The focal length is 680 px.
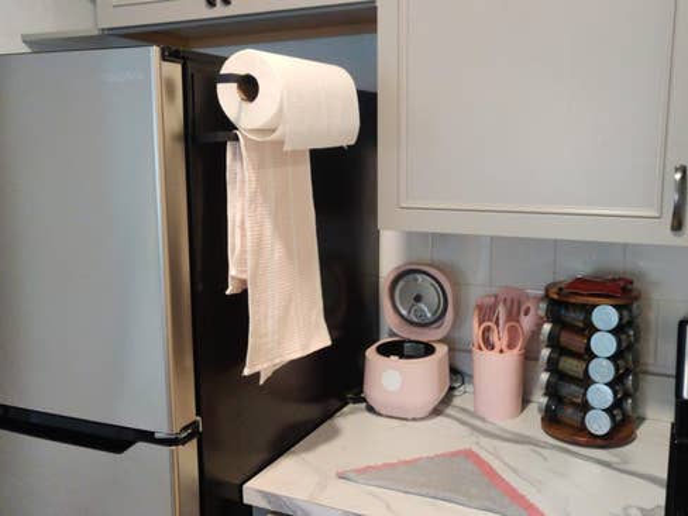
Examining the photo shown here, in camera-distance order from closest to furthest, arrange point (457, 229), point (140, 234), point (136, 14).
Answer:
1. point (140, 234)
2. point (457, 229)
3. point (136, 14)

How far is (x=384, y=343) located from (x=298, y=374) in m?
0.27

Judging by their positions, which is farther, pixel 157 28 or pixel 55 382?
pixel 157 28

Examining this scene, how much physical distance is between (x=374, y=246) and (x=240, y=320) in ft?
1.74

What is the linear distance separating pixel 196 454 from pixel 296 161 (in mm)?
507

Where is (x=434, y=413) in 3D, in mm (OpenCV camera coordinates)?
(200, 341, 1478)

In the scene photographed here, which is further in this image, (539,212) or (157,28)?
(157,28)

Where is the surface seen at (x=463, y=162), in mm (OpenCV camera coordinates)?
(213, -170, 1200)

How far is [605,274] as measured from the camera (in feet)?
4.70

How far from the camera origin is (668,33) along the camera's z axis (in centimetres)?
101

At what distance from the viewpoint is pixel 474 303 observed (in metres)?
1.58

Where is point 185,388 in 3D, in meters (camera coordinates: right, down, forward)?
(-0.24, 0.20, 1.05)

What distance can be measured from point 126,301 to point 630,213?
2.64 feet

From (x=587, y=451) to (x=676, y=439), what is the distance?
0.55 feet

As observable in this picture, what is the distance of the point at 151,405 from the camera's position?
1.04 m

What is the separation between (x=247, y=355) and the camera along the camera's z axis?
1.11 meters

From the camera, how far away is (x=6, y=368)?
1151 mm

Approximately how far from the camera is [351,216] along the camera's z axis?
146 cm

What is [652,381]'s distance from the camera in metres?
1.42

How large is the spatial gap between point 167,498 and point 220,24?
0.97 metres

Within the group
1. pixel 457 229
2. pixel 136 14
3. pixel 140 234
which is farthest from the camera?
pixel 136 14

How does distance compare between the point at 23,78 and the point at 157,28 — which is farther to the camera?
the point at 157,28

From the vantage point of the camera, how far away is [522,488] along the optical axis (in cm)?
114
